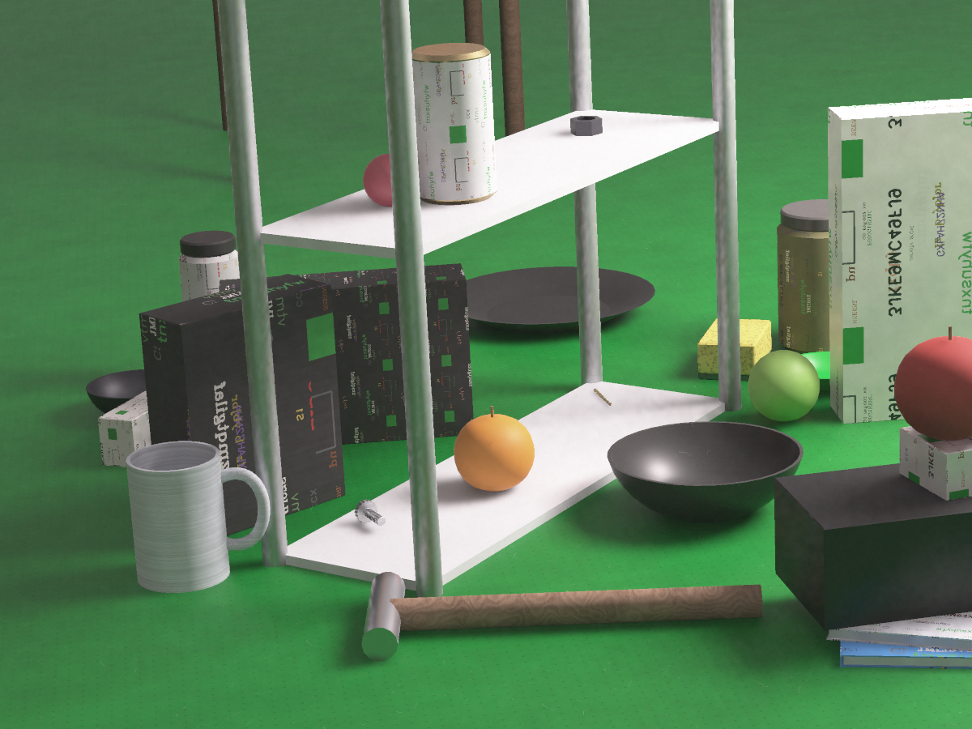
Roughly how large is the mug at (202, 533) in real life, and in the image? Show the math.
True size ≈ 12.1 cm
Opposite edges: (193, 442), (208, 587)
Apparent size = √((208 - 193)² + (587 - 442)²) = 146 px
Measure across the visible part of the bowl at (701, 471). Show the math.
True size ≈ 15.0 cm
Opposite edges: (613, 471), (795, 471)
Apparent size = 795 - 613 = 182 px
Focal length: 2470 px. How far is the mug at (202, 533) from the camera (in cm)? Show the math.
Distance from the camera = focal length × true size / apparent size = 2470 × 12.1 / 146 = 204.7 cm
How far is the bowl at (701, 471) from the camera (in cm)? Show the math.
Distance from the camera = focal length × true size / apparent size = 2470 × 15.0 / 182 = 203.6 cm
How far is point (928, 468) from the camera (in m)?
1.822
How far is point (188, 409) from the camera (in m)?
2.032
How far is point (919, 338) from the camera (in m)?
2.269
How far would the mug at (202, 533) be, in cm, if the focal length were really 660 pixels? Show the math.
Distance from the camera = focal length × true size / apparent size = 660 × 12.1 / 146 = 54.7 cm
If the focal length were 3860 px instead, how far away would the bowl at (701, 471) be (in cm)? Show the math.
Distance from the camera = focal length × true size / apparent size = 3860 × 15.0 / 182 = 318.1 cm
